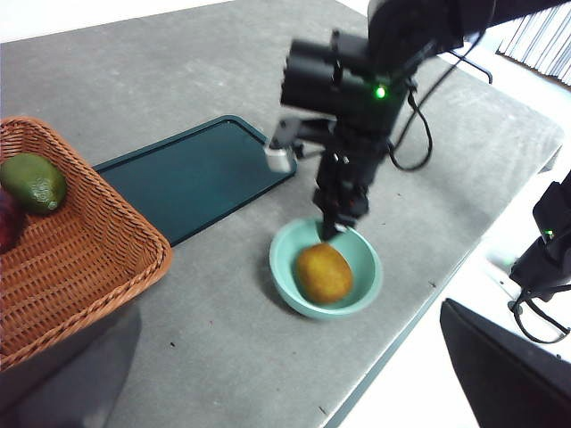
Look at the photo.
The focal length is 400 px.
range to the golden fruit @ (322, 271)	44.0 cm.
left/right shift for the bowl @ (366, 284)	8.0 cm to the right.
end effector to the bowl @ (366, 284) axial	28.4 cm.
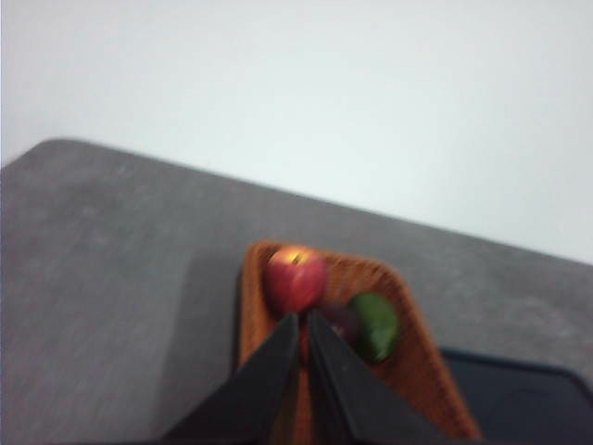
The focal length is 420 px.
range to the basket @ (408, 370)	41.7 cm.
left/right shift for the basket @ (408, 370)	10.2 cm to the right.
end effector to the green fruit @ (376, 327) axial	25.5 cm.
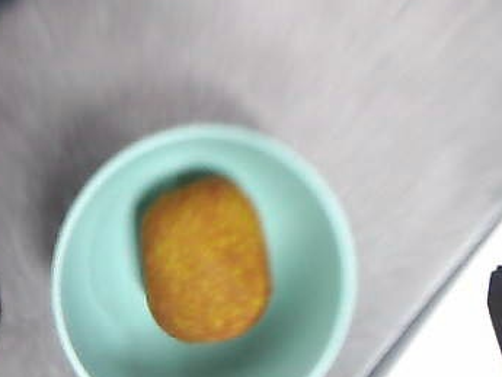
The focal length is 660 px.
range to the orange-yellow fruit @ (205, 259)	28.2 cm.
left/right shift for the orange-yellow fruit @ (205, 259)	1.9 cm to the left.
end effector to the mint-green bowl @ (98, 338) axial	12.9 cm.
